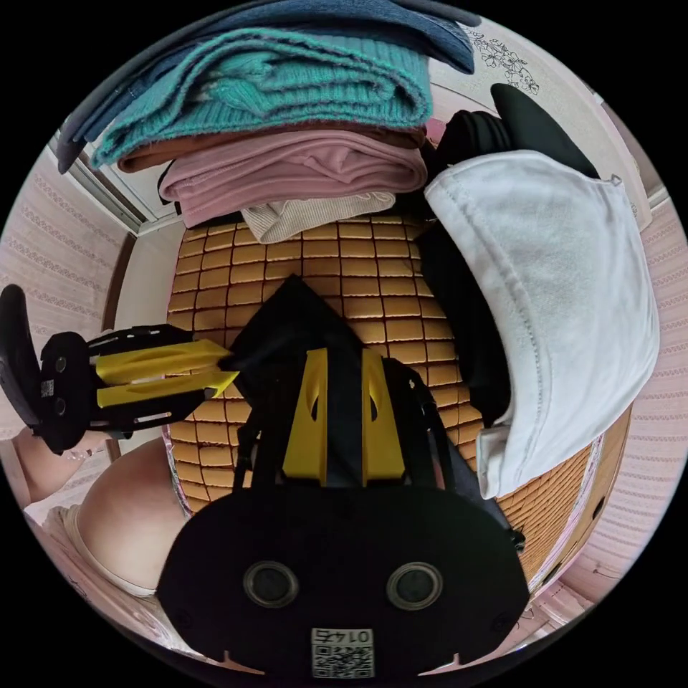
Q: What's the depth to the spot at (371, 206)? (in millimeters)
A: 186
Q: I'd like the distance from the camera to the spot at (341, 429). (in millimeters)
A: 188
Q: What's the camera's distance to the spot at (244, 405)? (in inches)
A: 7.1
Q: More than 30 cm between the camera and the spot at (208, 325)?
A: no
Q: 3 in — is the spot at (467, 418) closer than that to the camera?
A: no
